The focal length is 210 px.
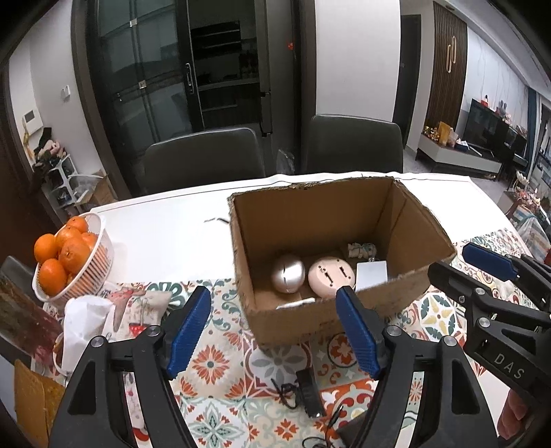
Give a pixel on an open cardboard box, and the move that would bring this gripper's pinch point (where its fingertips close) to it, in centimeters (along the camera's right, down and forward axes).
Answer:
(406, 289), offset (13.9, 2.3, 5.4)

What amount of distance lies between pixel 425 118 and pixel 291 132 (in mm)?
1903

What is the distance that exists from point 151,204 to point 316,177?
1.490ft

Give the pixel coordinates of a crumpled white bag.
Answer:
(82,323)

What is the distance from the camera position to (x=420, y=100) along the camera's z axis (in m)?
1.776

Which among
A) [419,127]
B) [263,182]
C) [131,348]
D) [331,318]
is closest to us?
[131,348]

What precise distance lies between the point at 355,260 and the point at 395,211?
10.3 centimetres

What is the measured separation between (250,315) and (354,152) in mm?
709

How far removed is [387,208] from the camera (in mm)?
291

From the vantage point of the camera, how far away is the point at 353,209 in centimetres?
29.2

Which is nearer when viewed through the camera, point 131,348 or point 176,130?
point 131,348

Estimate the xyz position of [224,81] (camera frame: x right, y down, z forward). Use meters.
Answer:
(-0.681, -2.155, 2.355)

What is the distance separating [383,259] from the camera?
0.326 m

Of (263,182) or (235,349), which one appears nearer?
(235,349)

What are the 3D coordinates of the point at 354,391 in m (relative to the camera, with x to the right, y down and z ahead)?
(0.106, 0.204, 0.205)

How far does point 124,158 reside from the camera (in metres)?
1.282

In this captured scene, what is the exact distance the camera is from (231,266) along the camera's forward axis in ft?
1.174

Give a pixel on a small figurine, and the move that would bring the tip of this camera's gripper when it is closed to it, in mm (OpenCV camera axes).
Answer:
(359, 250), offset (142, -8, 197)

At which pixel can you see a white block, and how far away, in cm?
(371, 274), 28.9 cm

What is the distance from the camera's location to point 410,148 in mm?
2289

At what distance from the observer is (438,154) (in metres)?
1.743

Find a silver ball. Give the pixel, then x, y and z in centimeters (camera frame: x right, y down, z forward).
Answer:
[288,274], at (2.1, 5.6, 29.4)
